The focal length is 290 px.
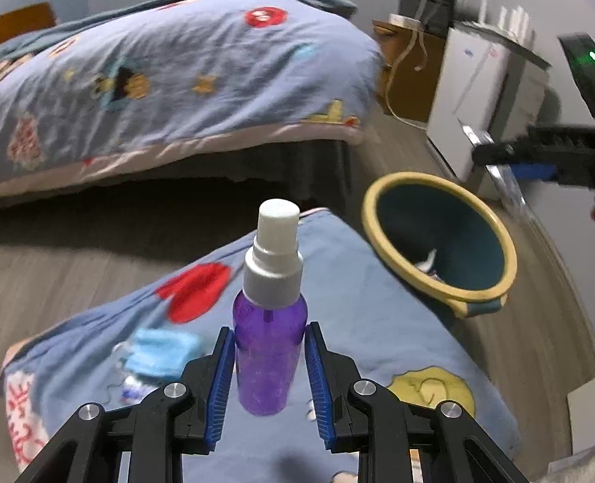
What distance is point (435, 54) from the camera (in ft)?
3.52

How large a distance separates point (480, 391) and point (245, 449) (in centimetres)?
25.8

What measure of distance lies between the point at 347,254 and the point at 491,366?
475mm

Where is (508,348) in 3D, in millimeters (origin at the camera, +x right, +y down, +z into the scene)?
(519, 242, 532)

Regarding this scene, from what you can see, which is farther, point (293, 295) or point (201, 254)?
point (201, 254)

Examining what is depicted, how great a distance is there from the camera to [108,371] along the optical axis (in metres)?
0.23

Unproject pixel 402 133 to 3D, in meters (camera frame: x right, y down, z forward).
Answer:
(0.493, -0.503, 1.234)

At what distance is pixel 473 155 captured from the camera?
19.1cm

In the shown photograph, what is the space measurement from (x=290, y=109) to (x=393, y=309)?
31.2 centimetres

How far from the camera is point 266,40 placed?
1.332 feet

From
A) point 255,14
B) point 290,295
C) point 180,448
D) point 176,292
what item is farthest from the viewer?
point 255,14

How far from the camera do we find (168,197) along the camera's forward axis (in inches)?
30.62

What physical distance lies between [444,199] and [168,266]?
0.60 m

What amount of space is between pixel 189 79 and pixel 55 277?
1.950 ft

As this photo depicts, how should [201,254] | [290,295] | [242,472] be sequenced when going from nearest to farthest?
1. [290,295]
2. [242,472]
3. [201,254]

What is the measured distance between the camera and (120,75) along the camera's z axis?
437mm

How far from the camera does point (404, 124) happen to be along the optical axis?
132.5cm

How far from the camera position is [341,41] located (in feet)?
1.27

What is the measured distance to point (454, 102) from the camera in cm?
88.1

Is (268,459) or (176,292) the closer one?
(268,459)

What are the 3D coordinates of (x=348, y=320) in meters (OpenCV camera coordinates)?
(0.056, 0.085, 0.307)

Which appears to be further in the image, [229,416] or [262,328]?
[229,416]

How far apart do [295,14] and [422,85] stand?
3.555 feet
